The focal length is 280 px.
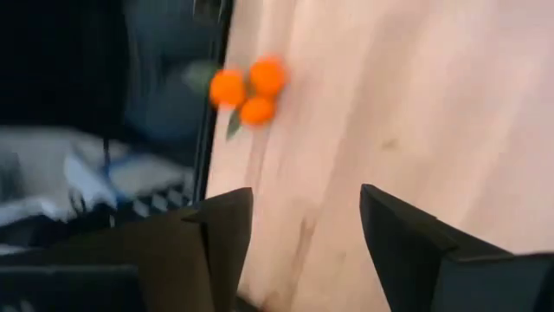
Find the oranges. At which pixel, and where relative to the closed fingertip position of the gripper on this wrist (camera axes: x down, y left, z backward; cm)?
(267, 76), offset (-11.4, 2.3, -22.7)

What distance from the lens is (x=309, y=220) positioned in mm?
360

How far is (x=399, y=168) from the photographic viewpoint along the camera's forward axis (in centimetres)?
29.5

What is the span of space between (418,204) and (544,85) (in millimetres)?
144

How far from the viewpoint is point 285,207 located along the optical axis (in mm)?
376

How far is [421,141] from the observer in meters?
0.28

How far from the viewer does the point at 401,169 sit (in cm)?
29.4

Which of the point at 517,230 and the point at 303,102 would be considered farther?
the point at 303,102

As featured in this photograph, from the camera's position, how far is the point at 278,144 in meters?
0.37

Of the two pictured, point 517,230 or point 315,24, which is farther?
point 315,24

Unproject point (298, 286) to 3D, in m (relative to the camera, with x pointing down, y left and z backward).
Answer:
(0.179, -0.029, -0.385)

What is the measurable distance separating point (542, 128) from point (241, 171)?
0.33 meters

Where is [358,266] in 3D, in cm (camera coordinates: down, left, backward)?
(13.2, -9.8, -33.5)

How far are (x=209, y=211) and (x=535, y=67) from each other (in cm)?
29.1

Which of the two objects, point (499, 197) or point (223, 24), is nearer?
point (499, 197)

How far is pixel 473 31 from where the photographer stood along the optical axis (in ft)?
0.81

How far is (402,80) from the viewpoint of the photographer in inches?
11.06

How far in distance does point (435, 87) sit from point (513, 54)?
2.42 inches
